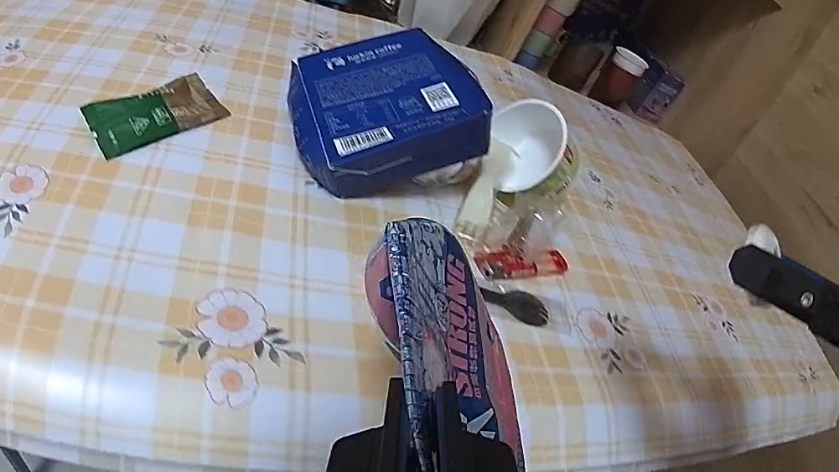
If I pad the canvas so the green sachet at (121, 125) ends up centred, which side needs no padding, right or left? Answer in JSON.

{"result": "right"}

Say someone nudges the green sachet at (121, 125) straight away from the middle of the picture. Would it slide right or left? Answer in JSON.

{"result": "left"}

